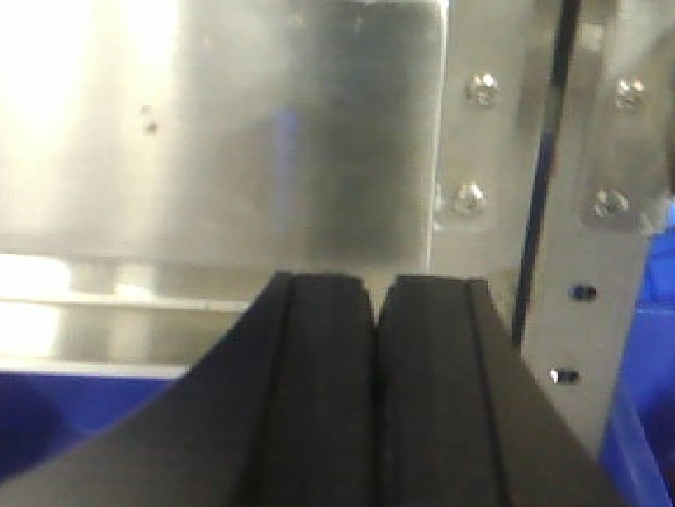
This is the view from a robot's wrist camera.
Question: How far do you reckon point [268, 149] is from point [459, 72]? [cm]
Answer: 14.0

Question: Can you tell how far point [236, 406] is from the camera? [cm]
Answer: 8.7

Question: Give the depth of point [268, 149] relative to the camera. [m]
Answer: 0.203

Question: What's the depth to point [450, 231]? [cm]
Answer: 36.4

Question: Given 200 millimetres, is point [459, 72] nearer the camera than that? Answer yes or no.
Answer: no

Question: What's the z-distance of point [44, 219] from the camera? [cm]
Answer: 21.4

